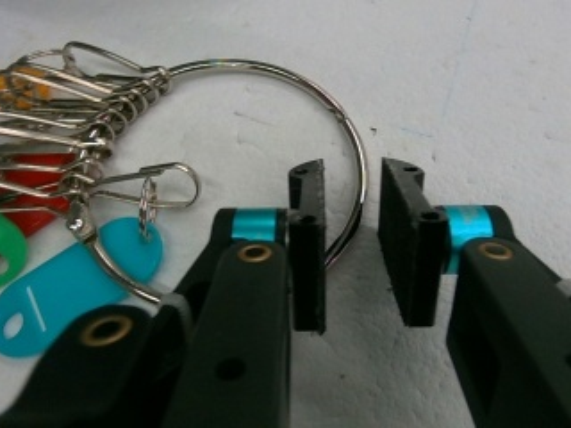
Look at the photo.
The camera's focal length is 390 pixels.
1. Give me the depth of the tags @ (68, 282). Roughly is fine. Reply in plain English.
Estimated at 11 centimetres.
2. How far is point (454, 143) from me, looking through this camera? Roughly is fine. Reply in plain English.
Approximately 12 centimetres.
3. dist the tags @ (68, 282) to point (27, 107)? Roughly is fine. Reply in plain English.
About 6 centimetres apart.
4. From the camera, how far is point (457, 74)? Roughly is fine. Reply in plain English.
Estimated at 13 centimetres.
